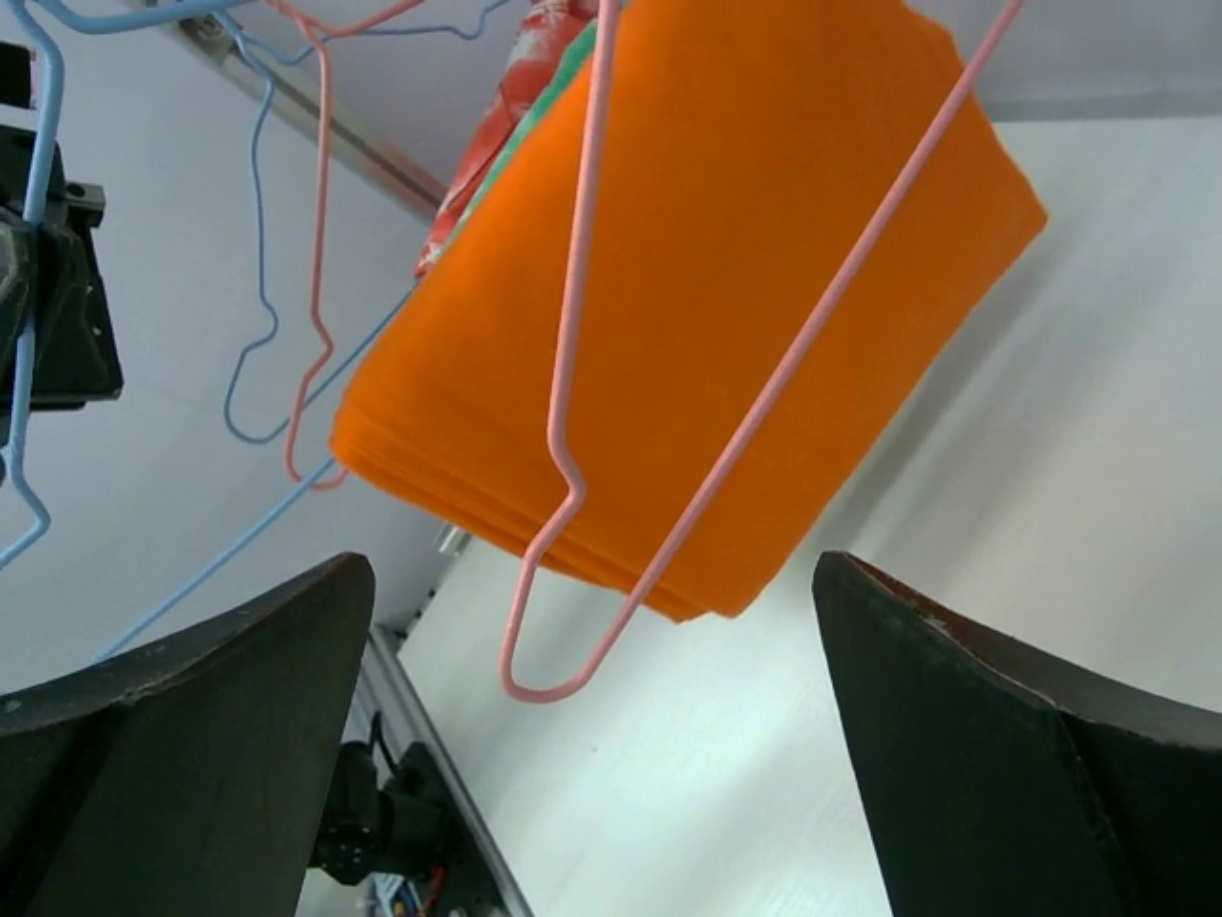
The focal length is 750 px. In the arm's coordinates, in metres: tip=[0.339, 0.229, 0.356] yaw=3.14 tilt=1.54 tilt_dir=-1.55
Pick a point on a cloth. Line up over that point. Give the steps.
Cloth: pixel (766, 123)
Where the gripper would land: (1079, 836)
Gap right in the picture ≈ 0.037 m (measured parallel to the ground, though from here the point appears left of the landing spot)
Gap up in the picture ≈ 0.211 m
Picture right, in the arm's axes = (cos(yaw), sin(yaw)) = (cos(3.14), sin(3.14)) = (-1.000, 0.002)
Picture up, in the arm's axes = (-sin(yaw), cos(yaw)) = (-0.002, -1.000)
Move = gap right * picture right + gap up * picture up = 0.037 * (-1.000, 0.002) + 0.211 * (-0.002, -1.000) = (-0.037, -0.211) m
Target = tip + move = (0.339, 0.229) + (-0.037, -0.211) = (0.302, 0.018) m
Distance to move = sqrt((-0.037)^2 + (-0.211)^2) = 0.214 m
Already lined up (within 0.02 m)? 0.214 >= 0.02, so no
